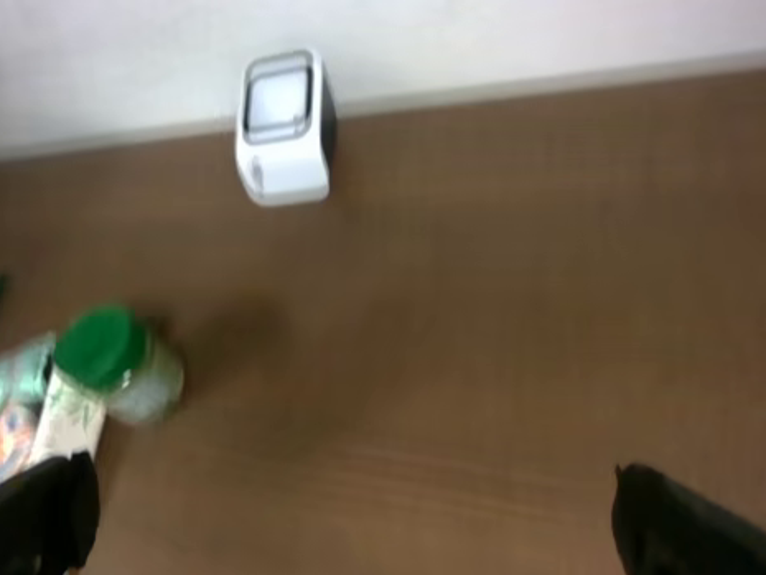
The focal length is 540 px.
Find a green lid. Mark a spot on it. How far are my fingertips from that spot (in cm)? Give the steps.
Where the fingertips would meet: pixel (340, 491), depth ≈ 9.5 cm
Green lid: pixel (102, 345), depth ≈ 39.0 cm
Ahead = object depth - fingertip depth = 39.0 - 9.5 = 29.5 cm
Right of the fingertips ≈ -17.4 cm
Down from the fingertips ≈ 0.2 cm
Total distance = √(ahead² + right² + down²) = √(29.5² + (-17.4)² + 0.2²) = 34.2 cm
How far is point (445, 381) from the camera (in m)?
0.39
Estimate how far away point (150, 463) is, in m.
0.42
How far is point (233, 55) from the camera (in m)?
0.59
